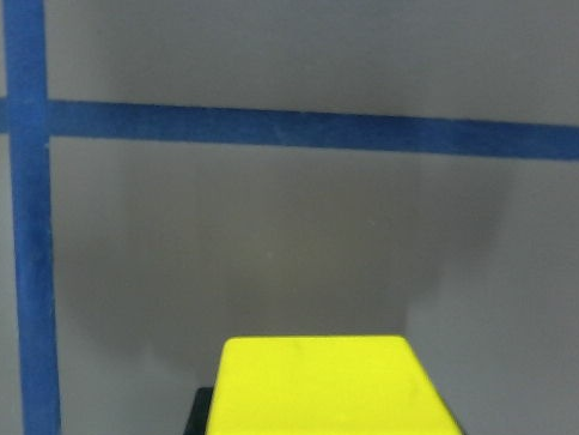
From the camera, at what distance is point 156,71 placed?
0.160m

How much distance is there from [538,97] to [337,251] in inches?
2.95

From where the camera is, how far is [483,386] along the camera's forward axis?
0.622 feet

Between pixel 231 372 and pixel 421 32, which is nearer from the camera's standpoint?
pixel 231 372

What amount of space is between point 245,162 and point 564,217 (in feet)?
0.332

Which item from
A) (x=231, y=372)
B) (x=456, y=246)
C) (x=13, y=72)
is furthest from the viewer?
(x=456, y=246)

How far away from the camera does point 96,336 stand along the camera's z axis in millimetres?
175

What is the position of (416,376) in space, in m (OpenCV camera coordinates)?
(0.029, 0.036, 0.127)

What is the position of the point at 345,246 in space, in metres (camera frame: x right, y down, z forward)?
(0.017, 0.009, 0.175)

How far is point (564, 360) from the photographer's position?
19.0 centimetres

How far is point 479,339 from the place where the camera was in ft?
0.608

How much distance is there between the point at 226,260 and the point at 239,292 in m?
0.011

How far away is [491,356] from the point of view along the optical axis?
187 millimetres

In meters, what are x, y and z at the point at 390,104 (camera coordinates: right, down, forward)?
(0.030, -0.033, 0.167)

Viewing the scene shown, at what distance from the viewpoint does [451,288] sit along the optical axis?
18.1 cm

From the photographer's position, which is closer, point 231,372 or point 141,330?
point 231,372

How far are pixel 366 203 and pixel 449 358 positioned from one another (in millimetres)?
61

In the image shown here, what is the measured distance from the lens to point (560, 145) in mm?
174

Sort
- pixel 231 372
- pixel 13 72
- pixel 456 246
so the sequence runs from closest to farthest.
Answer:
pixel 231 372, pixel 13 72, pixel 456 246

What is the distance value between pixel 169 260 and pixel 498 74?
0.113 metres

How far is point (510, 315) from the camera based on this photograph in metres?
0.184

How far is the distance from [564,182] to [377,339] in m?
0.081
